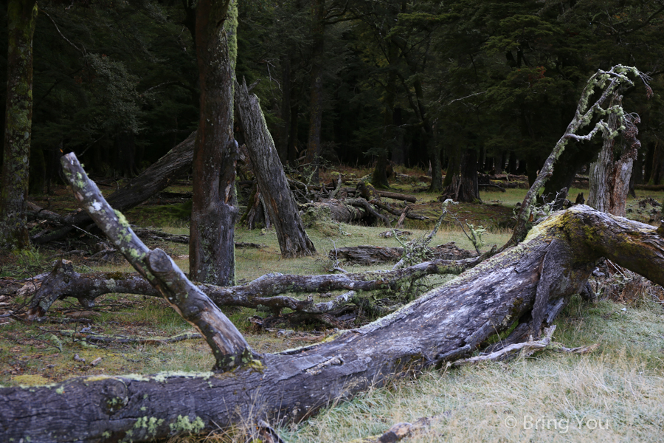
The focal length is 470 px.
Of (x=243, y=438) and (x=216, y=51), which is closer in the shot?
(x=243, y=438)

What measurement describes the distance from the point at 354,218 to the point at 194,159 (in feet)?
34.9

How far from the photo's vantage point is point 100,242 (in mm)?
8633

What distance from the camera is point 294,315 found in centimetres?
543

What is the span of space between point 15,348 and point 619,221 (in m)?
5.91

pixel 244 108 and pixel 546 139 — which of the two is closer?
pixel 244 108

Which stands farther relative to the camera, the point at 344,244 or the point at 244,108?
the point at 344,244

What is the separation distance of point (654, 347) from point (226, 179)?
514 centimetres

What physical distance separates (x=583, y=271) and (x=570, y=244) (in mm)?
394

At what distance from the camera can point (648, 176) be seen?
40656mm

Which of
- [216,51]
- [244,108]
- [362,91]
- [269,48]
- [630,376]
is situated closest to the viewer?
[630,376]

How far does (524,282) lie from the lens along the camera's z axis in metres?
5.00

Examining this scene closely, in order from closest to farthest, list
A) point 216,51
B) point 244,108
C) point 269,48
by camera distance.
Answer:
point 216,51 < point 244,108 < point 269,48

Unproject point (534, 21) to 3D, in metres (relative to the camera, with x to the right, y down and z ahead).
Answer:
(6.70, -6.63, 15.63)

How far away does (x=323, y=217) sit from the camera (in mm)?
13758

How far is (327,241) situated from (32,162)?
594 inches

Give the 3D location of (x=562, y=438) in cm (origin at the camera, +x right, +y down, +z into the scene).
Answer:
(139, 131, 286)

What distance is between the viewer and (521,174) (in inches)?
1799

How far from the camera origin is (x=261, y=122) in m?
9.60

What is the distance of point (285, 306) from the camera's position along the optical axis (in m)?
5.22

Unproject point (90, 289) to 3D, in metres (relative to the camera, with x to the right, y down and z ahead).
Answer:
(-2.68, 0.76, 5.24)

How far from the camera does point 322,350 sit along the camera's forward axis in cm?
355

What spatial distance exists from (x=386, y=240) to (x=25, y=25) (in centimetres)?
889
